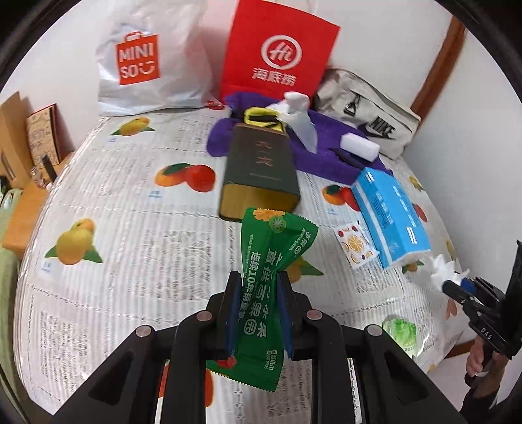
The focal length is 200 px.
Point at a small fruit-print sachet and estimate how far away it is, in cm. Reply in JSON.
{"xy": [354, 245], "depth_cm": 25.6}
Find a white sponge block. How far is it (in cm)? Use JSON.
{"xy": [359, 147], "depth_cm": 35.9}
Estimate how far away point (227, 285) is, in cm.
10.1
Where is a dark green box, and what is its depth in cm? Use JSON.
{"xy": [261, 173], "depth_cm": 19.5}
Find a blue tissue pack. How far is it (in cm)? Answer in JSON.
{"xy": [388, 215], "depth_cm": 23.9}
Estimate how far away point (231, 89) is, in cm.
37.5
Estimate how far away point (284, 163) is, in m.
0.21
